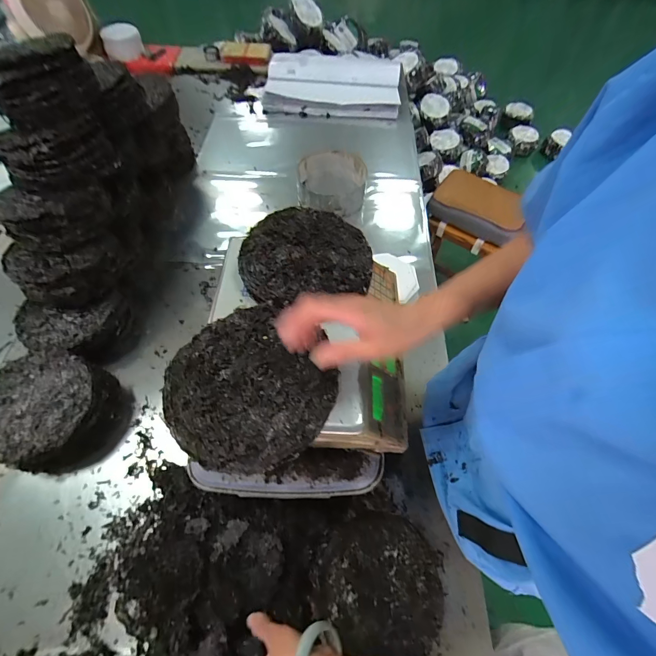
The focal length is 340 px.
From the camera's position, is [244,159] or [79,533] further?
[244,159]

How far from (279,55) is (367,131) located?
481 mm

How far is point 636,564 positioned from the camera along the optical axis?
0.555ft

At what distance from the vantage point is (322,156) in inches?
41.03

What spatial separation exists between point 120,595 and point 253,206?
37.40 inches

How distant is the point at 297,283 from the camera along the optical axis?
50.1cm

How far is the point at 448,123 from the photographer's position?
2034 mm

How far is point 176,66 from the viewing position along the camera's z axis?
138.9 centimetres

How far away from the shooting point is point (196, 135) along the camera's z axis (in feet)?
3.986

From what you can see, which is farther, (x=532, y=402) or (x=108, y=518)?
(x=108, y=518)

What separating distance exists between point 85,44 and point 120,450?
149.2cm

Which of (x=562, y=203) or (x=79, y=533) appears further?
(x=79, y=533)

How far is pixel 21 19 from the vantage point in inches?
43.88

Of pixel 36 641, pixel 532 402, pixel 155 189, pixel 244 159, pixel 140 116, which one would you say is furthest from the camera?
pixel 244 159

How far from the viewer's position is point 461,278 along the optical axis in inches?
15.18

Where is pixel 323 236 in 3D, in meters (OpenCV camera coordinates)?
(-0.007, -0.148, 0.554)

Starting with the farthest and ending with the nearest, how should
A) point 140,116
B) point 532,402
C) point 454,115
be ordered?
point 454,115 → point 140,116 → point 532,402

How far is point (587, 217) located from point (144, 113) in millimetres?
1014

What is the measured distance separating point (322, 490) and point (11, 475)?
23.55 inches

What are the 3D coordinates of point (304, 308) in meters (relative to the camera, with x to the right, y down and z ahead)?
(-0.024, -0.020, 0.343)

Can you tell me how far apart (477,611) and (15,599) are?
74.0 centimetres

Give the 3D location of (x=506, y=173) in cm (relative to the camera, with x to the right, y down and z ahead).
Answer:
(104.6, -90.5, 200.1)

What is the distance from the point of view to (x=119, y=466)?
65.0 cm
